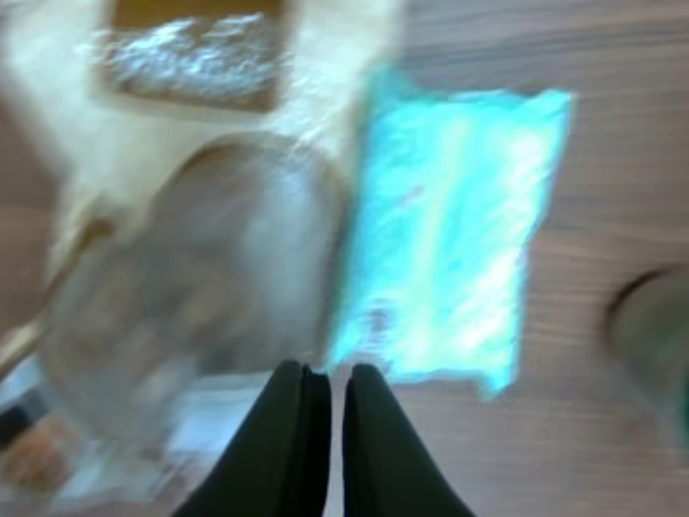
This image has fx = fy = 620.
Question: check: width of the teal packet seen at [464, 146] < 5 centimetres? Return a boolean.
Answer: false

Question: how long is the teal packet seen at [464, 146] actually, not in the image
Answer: approx. 11.4 centimetres

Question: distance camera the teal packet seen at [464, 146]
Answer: approx. 24.0 centimetres

